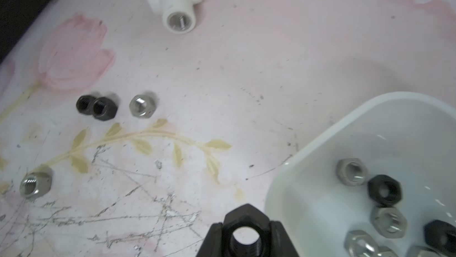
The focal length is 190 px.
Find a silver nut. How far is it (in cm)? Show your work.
Pixel: (360, 243)
Opposite edges: (350, 256), (372, 238)
Size in the image = √((372 - 350)² + (256 - 238)²) = 28 px
Physical size ≈ 2.6 cm
Depth = focal length · physical size / size in the image = 190 · 2.6 / 28 = 17.6 cm
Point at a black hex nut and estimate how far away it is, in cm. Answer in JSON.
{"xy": [384, 186], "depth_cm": 18.1}
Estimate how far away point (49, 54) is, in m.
0.26
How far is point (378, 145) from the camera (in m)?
0.19
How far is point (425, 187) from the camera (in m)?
0.18
